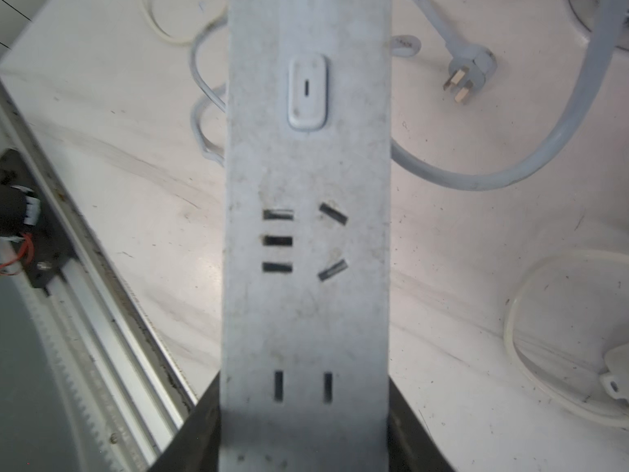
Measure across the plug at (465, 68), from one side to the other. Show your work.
True size ≈ 4.0 cm
Opposite edges: (453, 56), (483, 86)
Size in the image = √((483 − 453)² + (86 − 56)²) = 42 px
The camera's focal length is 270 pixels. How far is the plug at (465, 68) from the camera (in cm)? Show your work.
Distance from the camera = focal length × true size ÷ size in the image = 270 × 4.0 ÷ 42 = 25.7 cm
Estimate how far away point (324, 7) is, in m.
0.078
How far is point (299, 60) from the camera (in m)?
0.076
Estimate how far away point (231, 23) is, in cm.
7.7
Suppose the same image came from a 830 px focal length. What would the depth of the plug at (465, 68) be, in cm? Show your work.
Distance from the camera = focal length × true size ÷ size in the image = 830 × 4.0 ÷ 42 = 79.0 cm
